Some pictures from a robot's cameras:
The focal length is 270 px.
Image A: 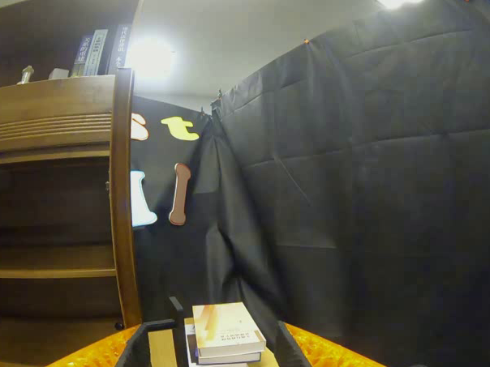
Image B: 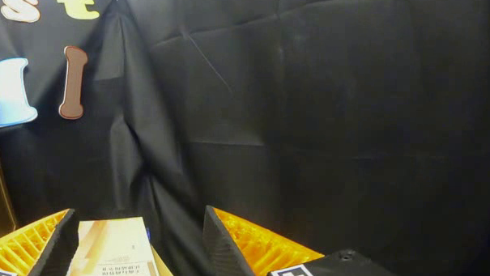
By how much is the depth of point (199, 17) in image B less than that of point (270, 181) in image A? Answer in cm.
39.4
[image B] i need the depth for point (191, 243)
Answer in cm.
104.2
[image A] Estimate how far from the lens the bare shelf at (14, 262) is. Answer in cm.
32.4
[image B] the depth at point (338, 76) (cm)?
53.6
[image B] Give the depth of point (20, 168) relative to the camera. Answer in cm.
53.5
